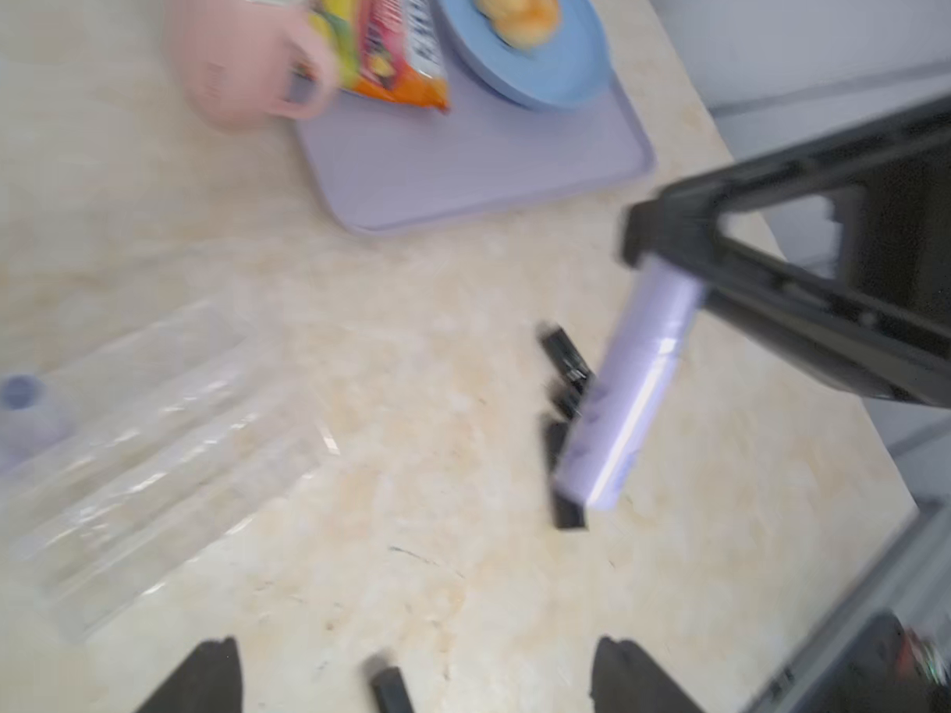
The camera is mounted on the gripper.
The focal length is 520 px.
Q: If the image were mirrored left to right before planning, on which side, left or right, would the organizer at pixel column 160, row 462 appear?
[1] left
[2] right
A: 2
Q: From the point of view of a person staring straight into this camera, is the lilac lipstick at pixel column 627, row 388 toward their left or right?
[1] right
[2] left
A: 2
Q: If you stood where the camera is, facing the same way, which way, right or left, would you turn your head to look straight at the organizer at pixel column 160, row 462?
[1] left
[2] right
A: 1
